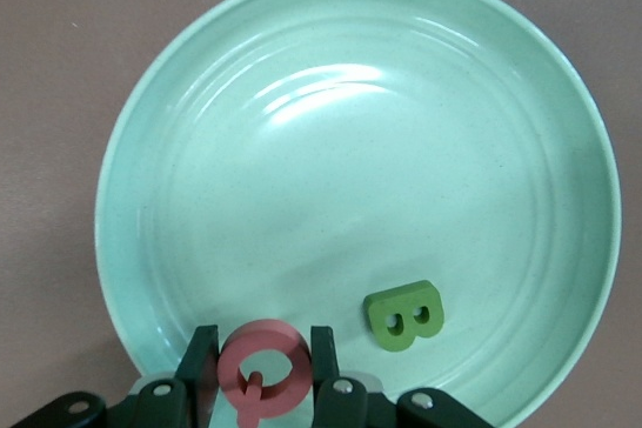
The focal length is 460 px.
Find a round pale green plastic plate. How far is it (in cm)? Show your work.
Position in the image: (362, 129)
Edge pixels: (110, 144), (620, 224)
Apparent span = √((620 - 110)² + (224 - 144)²) = 516 px
True span ≈ 19.1 cm
Depth = focal length × true span / apparent span = 460 × 19.1 / 516 = 17.0 cm
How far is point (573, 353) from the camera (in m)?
0.176
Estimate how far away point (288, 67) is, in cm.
18.3
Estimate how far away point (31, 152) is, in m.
0.189
